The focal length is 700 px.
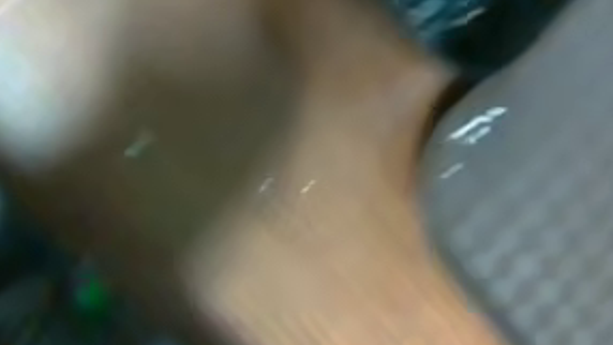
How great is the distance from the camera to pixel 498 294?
312mm

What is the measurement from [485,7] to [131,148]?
15.5cm

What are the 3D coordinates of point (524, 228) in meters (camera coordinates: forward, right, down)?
(0.311, 0.098, 0.025)

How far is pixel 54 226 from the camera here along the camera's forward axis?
253 millimetres

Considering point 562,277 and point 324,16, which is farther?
point 562,277

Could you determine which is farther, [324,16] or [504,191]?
[504,191]

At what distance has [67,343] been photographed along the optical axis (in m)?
0.228

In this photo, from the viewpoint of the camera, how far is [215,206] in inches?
10.63

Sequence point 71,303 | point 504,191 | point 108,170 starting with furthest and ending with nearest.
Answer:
1. point 504,191
2. point 108,170
3. point 71,303

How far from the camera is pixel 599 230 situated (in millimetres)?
324

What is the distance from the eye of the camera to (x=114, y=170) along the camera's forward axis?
256 mm

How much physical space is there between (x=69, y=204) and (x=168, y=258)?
41 millimetres

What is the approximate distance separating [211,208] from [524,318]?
154 millimetres

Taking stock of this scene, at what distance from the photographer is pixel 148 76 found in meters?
0.255

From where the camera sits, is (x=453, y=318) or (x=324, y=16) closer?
(x=324, y=16)

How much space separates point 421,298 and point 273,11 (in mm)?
138

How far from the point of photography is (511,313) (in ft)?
1.035

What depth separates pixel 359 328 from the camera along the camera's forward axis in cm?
29.6

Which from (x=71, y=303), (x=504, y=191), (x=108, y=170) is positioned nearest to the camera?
(x=71, y=303)

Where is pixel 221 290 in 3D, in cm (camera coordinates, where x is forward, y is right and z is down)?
(27.6, -3.3, 4.6)

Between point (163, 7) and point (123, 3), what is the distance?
0.047ft

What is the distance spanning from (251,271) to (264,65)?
0.266 ft

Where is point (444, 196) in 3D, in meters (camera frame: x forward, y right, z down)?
(0.296, 0.059, 0.010)
